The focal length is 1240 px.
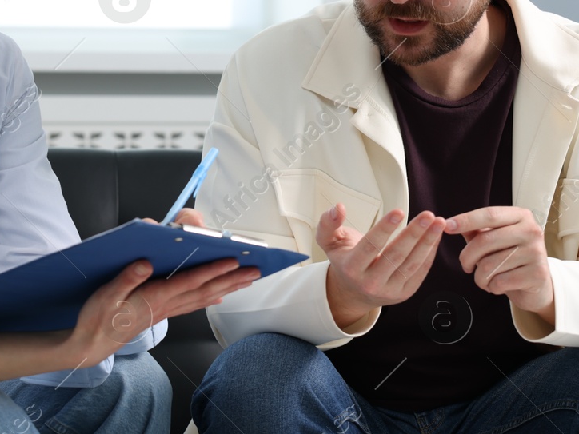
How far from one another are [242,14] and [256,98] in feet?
4.57

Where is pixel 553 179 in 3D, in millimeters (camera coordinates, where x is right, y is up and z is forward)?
(344, 49, 1619)

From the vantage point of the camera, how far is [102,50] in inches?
107

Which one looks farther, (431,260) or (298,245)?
(298,245)

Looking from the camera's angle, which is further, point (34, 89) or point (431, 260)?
point (34, 89)

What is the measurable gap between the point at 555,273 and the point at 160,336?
1.64 feet

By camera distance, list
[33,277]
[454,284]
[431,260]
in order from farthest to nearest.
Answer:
[454,284]
[431,260]
[33,277]

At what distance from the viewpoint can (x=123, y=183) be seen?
6.14 ft

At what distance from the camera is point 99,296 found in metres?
1.19

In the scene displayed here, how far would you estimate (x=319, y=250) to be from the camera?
1.67 meters

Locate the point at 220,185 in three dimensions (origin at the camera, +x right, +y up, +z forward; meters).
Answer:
(-0.09, 0.04, 1.64)

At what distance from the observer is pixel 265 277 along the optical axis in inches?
59.6

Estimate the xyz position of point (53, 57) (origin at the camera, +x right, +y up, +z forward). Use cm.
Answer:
(-51, 34, 266)

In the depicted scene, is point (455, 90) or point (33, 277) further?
point (455, 90)

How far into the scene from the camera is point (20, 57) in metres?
1.59

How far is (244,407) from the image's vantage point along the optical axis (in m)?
1.40

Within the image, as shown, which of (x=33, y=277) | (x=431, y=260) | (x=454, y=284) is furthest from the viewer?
(x=454, y=284)

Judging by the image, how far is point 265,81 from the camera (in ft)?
5.59

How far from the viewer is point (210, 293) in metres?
1.23

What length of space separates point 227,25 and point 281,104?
1400 mm

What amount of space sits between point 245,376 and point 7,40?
1.79 ft

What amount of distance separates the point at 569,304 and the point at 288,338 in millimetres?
332

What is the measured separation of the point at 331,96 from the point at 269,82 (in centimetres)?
10
